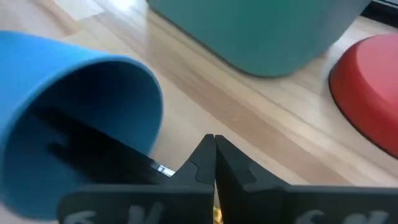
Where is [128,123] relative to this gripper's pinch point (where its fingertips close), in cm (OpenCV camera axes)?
(-5.8, -1.2, 2.9)

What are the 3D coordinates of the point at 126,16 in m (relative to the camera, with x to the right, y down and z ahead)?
(-0.093, -0.126, 0.262)

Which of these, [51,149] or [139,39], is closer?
[51,149]

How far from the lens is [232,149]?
85mm

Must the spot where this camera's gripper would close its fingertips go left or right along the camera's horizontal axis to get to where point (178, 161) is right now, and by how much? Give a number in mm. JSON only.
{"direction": "left", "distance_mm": 24}

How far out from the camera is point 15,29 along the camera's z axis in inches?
9.46

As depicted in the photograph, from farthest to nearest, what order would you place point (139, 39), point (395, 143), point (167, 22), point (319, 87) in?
point (167, 22) → point (139, 39) → point (319, 87) → point (395, 143)

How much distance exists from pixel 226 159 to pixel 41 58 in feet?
0.261

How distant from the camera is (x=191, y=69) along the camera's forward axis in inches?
7.91

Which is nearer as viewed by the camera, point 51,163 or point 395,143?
point 51,163

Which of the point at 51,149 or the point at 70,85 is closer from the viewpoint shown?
the point at 51,149

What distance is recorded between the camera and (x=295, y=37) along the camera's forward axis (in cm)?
15.0

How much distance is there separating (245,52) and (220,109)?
2.10 inches

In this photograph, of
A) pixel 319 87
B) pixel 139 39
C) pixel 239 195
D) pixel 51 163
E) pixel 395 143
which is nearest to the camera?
pixel 239 195

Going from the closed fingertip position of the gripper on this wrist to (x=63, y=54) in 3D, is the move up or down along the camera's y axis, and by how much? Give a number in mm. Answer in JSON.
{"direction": "up", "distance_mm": 41}

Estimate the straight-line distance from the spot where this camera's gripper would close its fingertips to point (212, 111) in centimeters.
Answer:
6.3

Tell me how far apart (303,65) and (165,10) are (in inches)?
6.66

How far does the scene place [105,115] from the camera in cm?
14.4

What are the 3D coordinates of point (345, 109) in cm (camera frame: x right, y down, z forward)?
(12.4, -0.3, 16.7)

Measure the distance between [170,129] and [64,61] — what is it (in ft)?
0.312

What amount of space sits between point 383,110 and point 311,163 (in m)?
0.065

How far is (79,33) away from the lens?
0.782ft

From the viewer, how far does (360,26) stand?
0.831ft

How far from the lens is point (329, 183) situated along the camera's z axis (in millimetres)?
134

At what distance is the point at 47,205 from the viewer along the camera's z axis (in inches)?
3.76

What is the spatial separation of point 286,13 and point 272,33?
0.054 feet

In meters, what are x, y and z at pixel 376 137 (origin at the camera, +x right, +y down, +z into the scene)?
(0.135, 0.018, 0.149)
